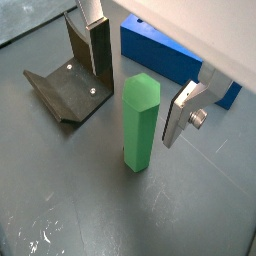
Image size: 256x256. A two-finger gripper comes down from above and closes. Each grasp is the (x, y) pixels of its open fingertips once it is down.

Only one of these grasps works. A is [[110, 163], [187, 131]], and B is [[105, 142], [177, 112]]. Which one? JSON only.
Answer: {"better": "B", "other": "slips"}

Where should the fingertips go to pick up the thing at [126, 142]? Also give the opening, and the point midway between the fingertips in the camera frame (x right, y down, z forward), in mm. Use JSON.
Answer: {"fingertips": [[113, 114], [166, 120]], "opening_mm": 59, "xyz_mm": [16, -9, 176]}

